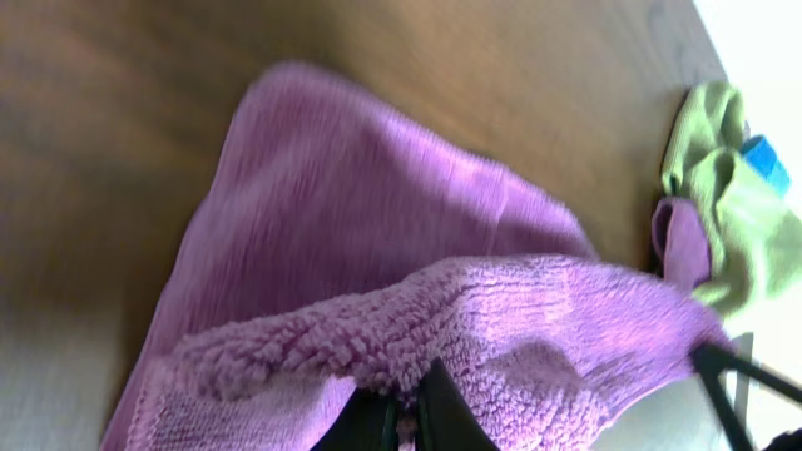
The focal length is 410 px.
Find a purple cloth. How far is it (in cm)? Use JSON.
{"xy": [681, 243], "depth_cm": 39.2}
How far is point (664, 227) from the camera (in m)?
0.40
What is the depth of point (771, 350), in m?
1.02
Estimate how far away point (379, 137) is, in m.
0.17
